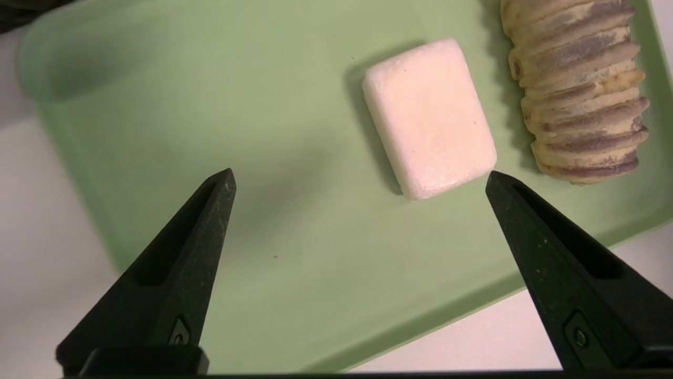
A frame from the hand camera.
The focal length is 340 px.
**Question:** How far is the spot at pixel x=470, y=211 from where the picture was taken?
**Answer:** About 23.3 cm

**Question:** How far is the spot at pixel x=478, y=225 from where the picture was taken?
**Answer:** About 23.4 cm

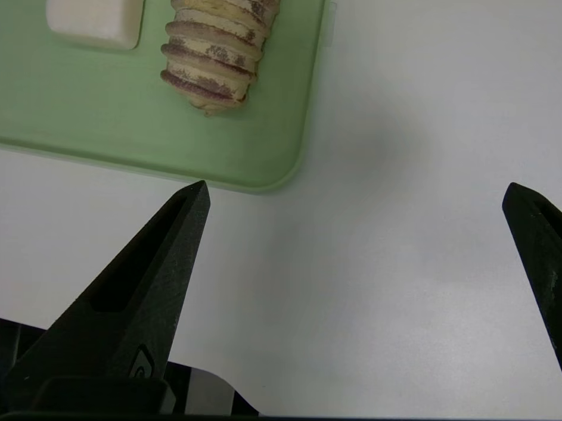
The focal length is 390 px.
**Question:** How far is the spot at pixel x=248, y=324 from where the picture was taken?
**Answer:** About 29.3 cm

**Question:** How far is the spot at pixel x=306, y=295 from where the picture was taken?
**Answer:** About 28.2 cm

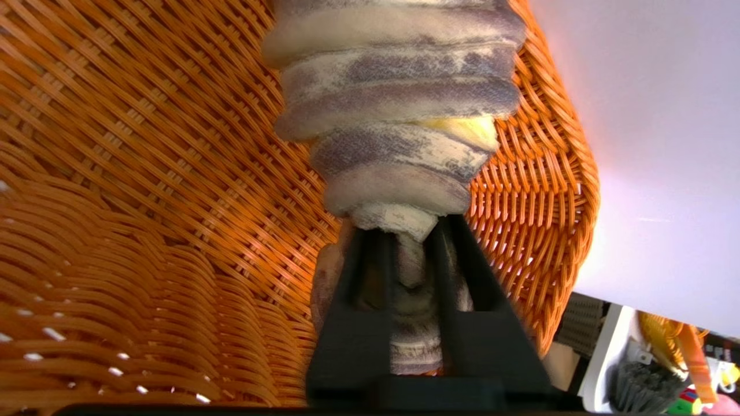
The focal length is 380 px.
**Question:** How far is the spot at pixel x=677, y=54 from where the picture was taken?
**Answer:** About 15.5 cm

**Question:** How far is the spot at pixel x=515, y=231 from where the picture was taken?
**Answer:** About 22.8 cm

